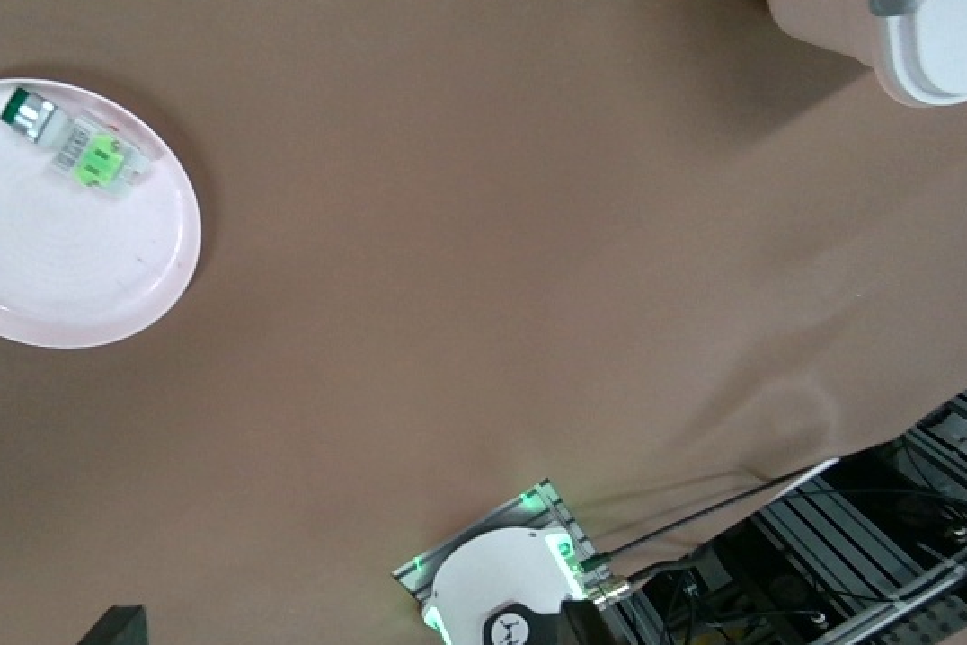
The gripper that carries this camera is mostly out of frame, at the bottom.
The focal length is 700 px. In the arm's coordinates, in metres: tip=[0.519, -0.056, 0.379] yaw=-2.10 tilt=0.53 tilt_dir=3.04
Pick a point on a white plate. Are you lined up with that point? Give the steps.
White plate: at (47, 261)
Spot straight below the gripper: (251, 155)
Error right in the image ≈ -0.148 m
Error up in the image ≈ -0.060 m
Image right, in the arm's axes = (cos(yaw), sin(yaw)) = (cos(-2.10), sin(-2.10)) = (-0.505, -0.863)
Image up, in the arm's axes = (-sin(yaw), cos(yaw)) = (0.863, -0.505)
Move = error right × image right + error up × image up = -0.148 × (-0.505, -0.863) + (-0.060) × (0.863, -0.505) = (0.023, 0.158) m
New position = tip + move = (0.519, -0.056) + (0.023, 0.158) = (0.542, 0.102) m
Distance to move = √(0.023² + 0.158²) = 0.160 m
Lined up (within 0.02 m)? 0.160 ≥ 0.02, so no
